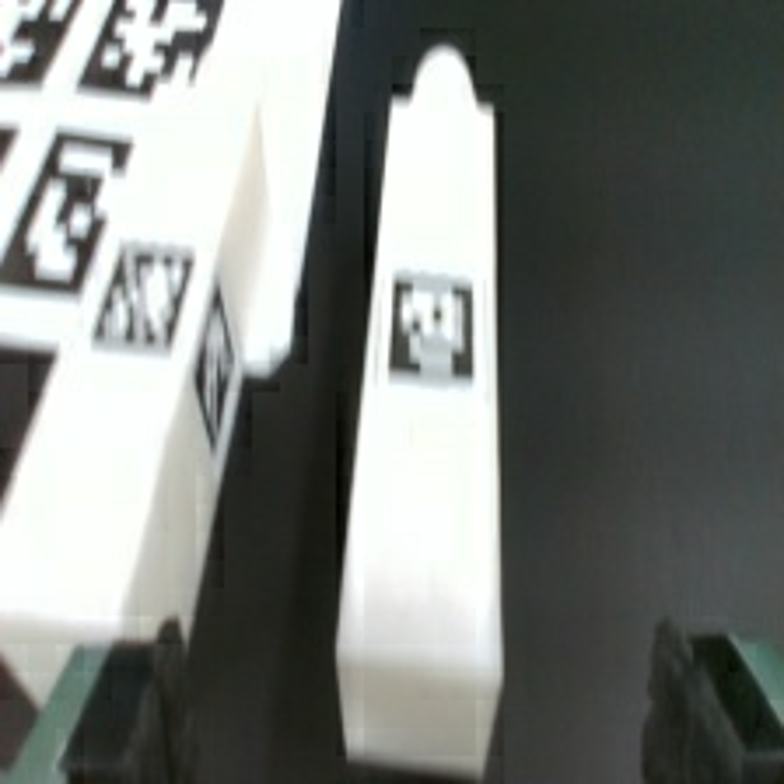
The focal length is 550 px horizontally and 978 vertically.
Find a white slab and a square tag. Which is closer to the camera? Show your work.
White slab: at (421, 659), depth ≈ 9.9 cm
Square tag: at (432, 330), depth ≈ 12.9 cm
Compare the depths: 9.9 < 12.9
Answer: white slab
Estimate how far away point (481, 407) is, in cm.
12.0
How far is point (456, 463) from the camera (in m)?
0.11
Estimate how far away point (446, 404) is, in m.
0.12
